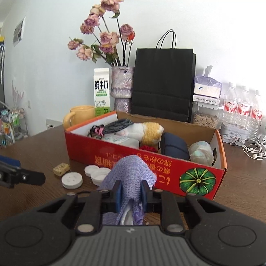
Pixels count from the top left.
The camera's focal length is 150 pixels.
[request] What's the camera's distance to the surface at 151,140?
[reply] About 37.6 cm.
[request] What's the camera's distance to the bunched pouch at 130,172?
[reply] About 13.2 cm.
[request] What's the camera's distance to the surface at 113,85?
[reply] About 68.1 cm.
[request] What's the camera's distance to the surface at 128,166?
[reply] About 13.9 cm.
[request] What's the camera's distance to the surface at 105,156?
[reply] About 28.5 cm.
